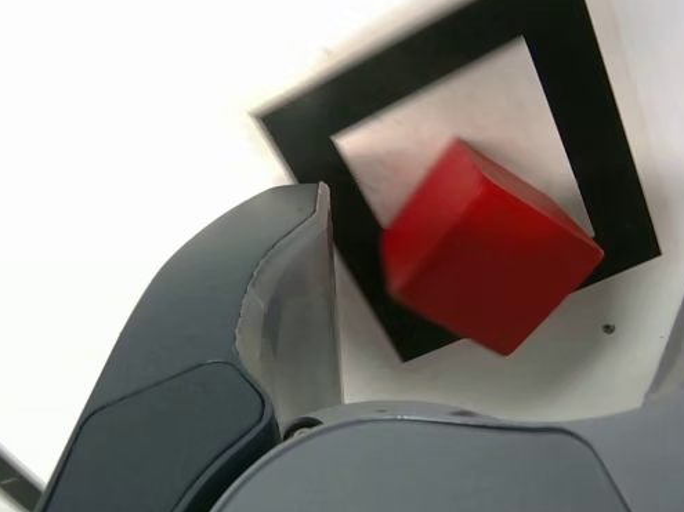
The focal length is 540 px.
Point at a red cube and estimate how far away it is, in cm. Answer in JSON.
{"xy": [482, 253], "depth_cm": 14.0}
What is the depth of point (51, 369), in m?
0.207
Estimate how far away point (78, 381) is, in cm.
20.9
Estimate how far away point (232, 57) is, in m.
0.155
